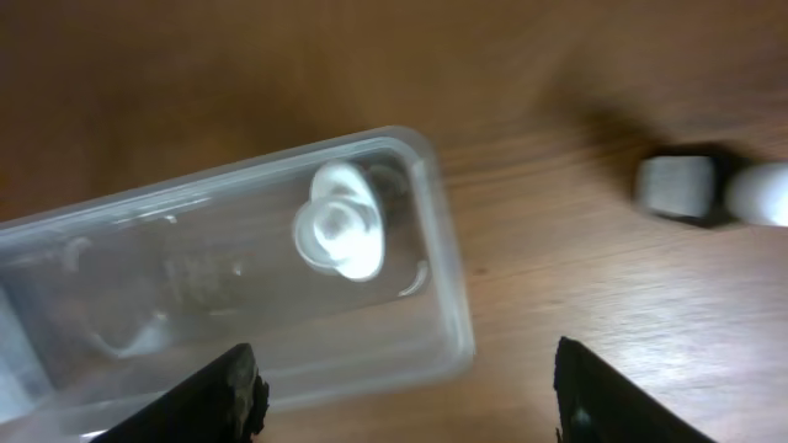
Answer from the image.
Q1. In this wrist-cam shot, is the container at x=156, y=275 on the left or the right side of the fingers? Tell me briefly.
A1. Left, no doubt.

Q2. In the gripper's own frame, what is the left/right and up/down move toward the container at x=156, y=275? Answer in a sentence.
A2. Go 0.189 metres left and 0.102 metres down.

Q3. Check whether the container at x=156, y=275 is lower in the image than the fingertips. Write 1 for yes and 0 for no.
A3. 0.

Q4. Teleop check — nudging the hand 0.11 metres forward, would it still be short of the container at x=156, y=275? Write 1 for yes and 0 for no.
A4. 1

